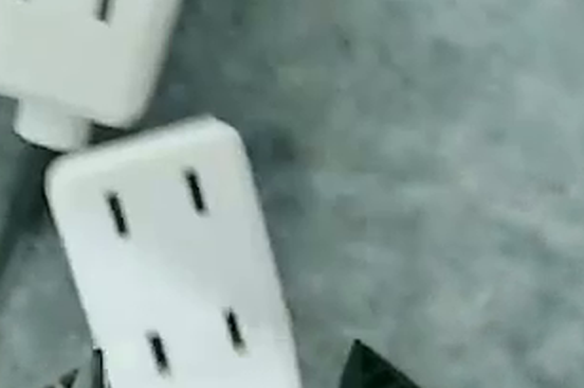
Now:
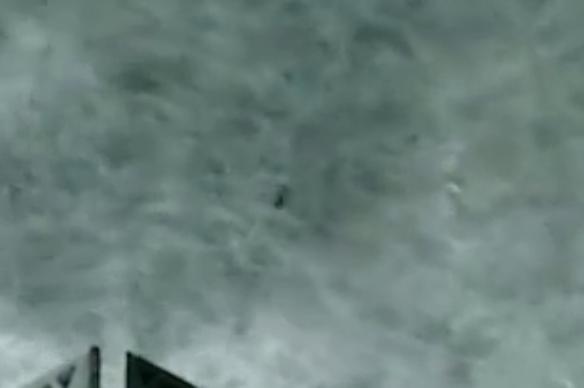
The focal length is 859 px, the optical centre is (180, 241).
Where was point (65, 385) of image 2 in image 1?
on the gripper
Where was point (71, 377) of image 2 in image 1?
on the gripper
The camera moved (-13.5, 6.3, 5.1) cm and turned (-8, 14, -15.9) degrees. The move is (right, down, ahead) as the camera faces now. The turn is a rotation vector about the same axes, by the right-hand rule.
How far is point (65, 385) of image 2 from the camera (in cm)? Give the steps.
Match in image 1: it moves with the camera, so can't triangulate
Depth by eye ≈ 11.3 cm
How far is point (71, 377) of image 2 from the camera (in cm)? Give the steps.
Match in image 1: it moves with the camera, so can't triangulate
Depth by eye ≈ 11.5 cm
